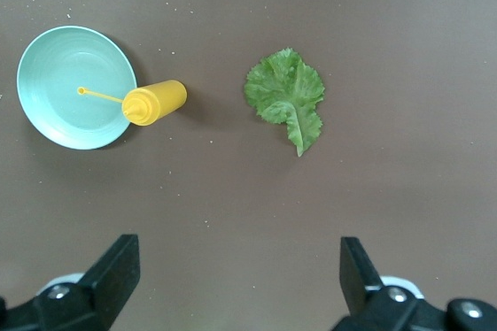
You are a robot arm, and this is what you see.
### To shift a zoomed-in viewing window from the lettuce leaf over to the yellow squeeze bottle at pixel (145, 104), would the window move left or right?
left

### To drag a cursor across this photo from the lettuce leaf to the yellow squeeze bottle at pixel (145, 104), which way would you move the mouse, right or left?
left

